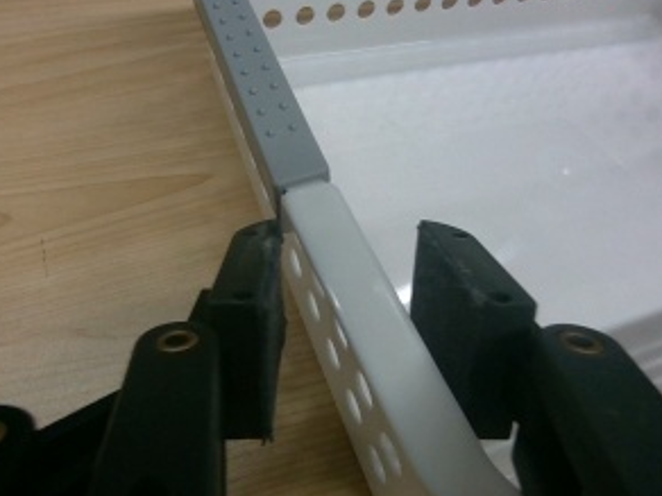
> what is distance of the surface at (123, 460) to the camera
5.1 centimeters
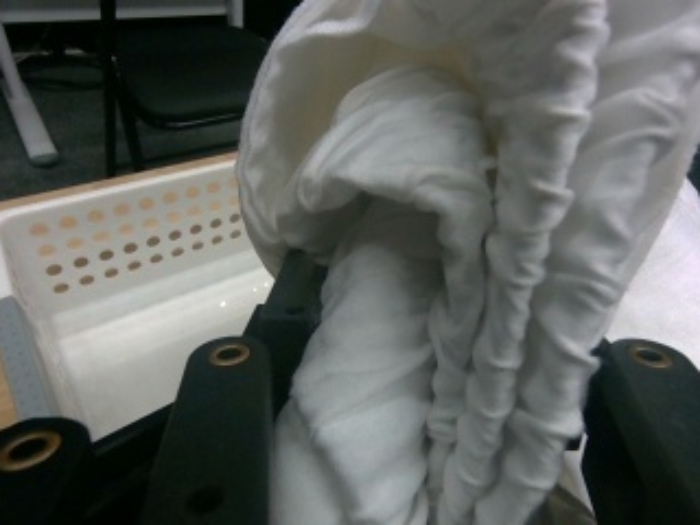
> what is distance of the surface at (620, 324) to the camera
10.4 centimeters
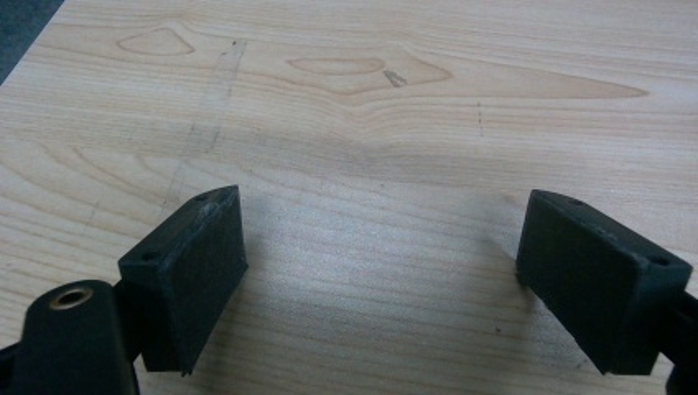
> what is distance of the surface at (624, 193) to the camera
11.1 centimeters
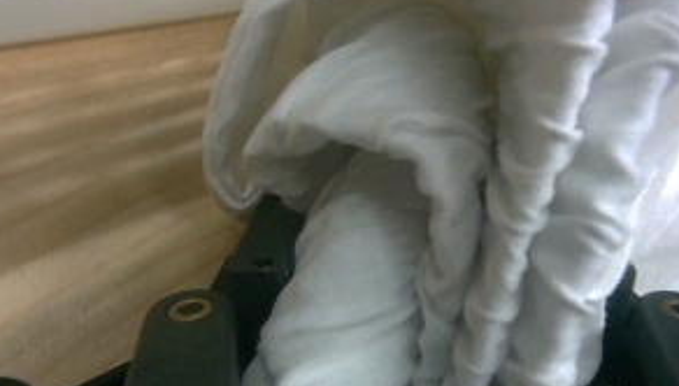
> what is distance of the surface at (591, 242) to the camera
5.9 centimeters
